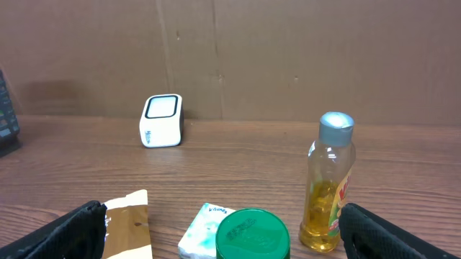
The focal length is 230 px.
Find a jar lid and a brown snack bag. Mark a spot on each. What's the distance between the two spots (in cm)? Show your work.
Jar lid: at (252, 233), depth ≈ 20.9 cm
Brown snack bag: at (127, 244), depth ≈ 22.5 cm
Offset in the image plane ≈ 12.1 cm
Depth offset = 22.5 - 20.9 = 1.6 cm
Straight-line distance = √(offset in the image plane² + depth offset²) = √(12.1² + 1.6²) = 12.2 cm
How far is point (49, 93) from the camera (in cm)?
75.9
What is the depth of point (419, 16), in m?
0.465
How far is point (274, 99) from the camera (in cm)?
60.2
